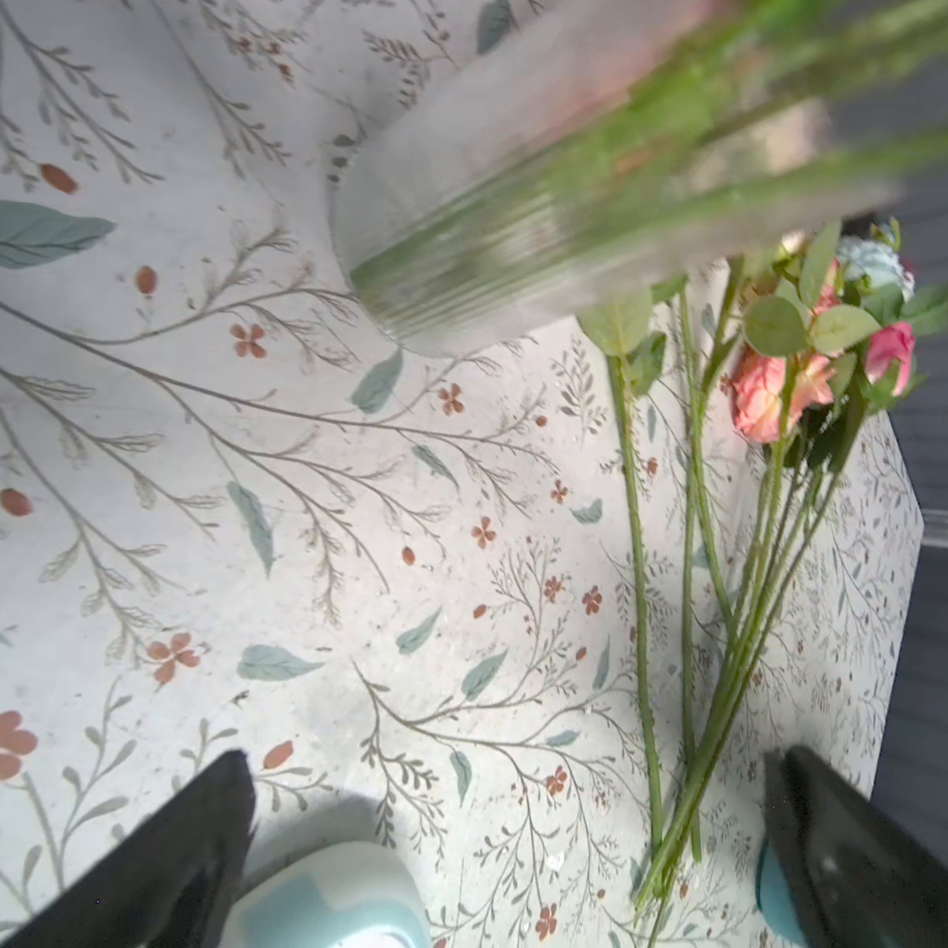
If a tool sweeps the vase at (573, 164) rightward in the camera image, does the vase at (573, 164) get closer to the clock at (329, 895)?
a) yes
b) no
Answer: b
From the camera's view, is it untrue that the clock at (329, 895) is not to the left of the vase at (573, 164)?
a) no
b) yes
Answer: b
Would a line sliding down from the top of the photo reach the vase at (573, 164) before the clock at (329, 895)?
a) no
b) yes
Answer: b
